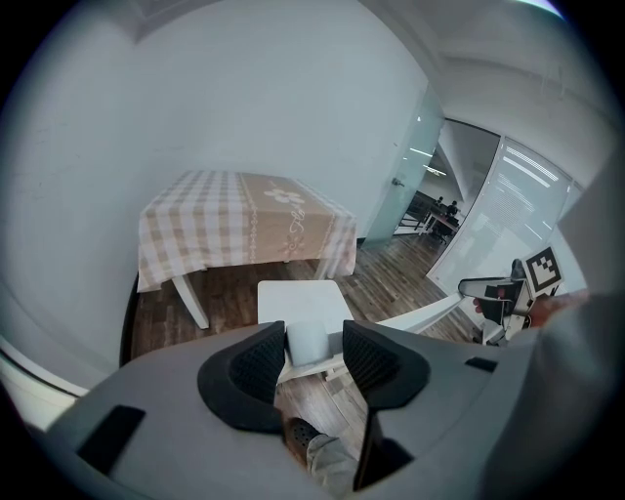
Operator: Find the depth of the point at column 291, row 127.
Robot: 33.0 in
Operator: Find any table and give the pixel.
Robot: column 226, row 220
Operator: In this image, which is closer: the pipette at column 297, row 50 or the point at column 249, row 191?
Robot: I can't find the pipette in this picture.
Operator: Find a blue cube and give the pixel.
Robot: I'd need a view that shows the blue cube, and this one doesn't.
